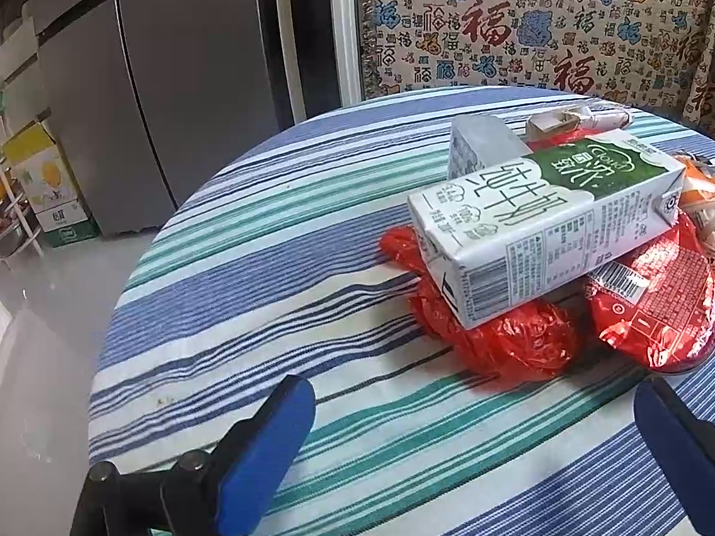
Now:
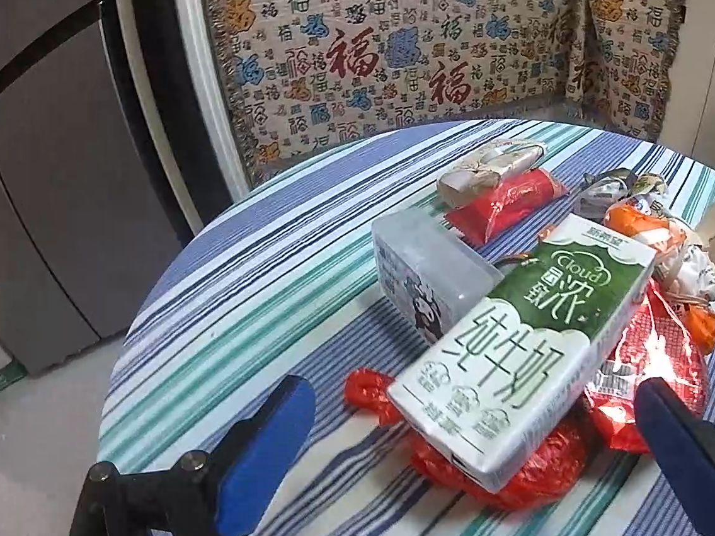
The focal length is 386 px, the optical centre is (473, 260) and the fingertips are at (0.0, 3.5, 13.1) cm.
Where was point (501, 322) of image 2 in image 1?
[524, 173]
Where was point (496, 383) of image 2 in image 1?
[500, 210]
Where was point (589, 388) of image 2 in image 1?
[595, 280]
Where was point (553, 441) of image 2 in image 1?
[544, 313]
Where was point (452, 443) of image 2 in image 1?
[441, 237]
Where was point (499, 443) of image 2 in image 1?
[480, 243]
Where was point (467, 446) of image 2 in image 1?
[451, 241]
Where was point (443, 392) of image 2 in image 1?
[452, 206]
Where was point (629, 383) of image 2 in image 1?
[638, 288]
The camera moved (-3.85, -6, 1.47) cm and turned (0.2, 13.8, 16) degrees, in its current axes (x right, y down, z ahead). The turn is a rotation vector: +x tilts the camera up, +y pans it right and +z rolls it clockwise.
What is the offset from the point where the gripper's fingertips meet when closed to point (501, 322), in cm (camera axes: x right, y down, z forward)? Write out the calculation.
Match in image 1: (524, 173)
Lens distortion: small
With the camera's turn undone = (524, 173) rotated by (-0.2, -13.8, -16) degrees = (406, 176)
Shift in y = 176 - 322 = -146 px
Pixels from centre = 176 - 260 = -84 px
Depth = (focal length · move down - pixels from centre · move ahead) / shift = (386 · (-6) - (-84) · 1.47) / (-146) = (-2316 - (-123.48)) / (-146) = -2192.52 / (-146) = 15.0 cm
Right of the camera = (x - centre x) · depth / focal length = (501 - 473) · 15.0 / 386 = 1.1 cm
Down from the camera = (y - centre y) · depth / focal length = (322 - 260) · 15.0 / 386 = 2.4 cm
From the fingertips = (right, down, depth) - fingertips = (1.1, 2.4, 15.0) - (0.0, 3.5, 13.1) = (1.1, -1.1, 1.9) cm
Is that point where the fingertips would close? no
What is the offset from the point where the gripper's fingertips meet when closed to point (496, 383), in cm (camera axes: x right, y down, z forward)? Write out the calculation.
Match in image 1: (500, 210)
Lens distortion: small
With the camera's turn undone = (500, 210) rotated by (-0.2, -13.8, -16) degrees = (393, 218)
Shift in y = 218 - 383 = -165 px
Pixels from centre = 218 - 260 = -42 px
Depth = (focal length · move down - pixels from centre · move ahead) / shift = (386 · (-6) - (-42) · 1.47) / (-165) = (-2316 - (-61.74)) / (-165) = -2254.26 / (-165) = 13.7 cm
Right of the camera ≈ 0.8 cm
Down from the camera ≈ 4.6 cm
From the fingertips = (right, down, depth) - fingertips = (0.8, 4.6, 13.7) - (0.0, 3.5, 13.1) = (0.8, 1.1, 0.6) cm
Is that point where the fingertips would close? maybe
